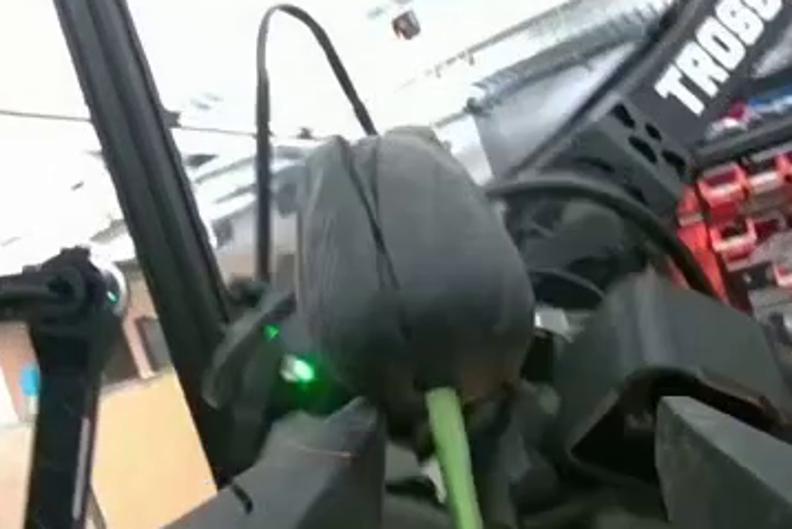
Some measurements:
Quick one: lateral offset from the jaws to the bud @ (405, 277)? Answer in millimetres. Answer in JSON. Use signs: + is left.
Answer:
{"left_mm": 17}
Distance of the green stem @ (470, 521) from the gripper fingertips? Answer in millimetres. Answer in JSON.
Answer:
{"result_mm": 16}
